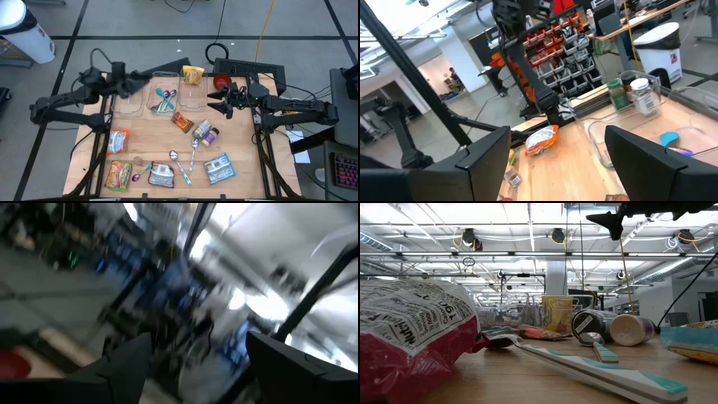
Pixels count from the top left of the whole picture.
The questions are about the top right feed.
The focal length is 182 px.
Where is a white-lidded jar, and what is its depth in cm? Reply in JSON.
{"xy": [642, 93], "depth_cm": 50.8}
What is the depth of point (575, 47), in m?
2.159
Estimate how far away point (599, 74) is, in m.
2.318
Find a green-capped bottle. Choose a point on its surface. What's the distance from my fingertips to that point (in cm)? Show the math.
Where the fingertips would meet: pixel (557, 132), depth: about 10.9 cm
Green-capped bottle: pixel (617, 93), depth: about 58.2 cm
Ahead = object depth - fingertip depth = 58.2 - 10.9 = 47.3 cm
Right of the fingertips: about 23.8 cm
Down from the fingertips: about -4.5 cm
Distance = sqrt(ahead^2 + right^2 + down^2) = sqrt(47.3^2 + 23.8^2 + (-4.5)^2) = 53.1 cm
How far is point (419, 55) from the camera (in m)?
4.939
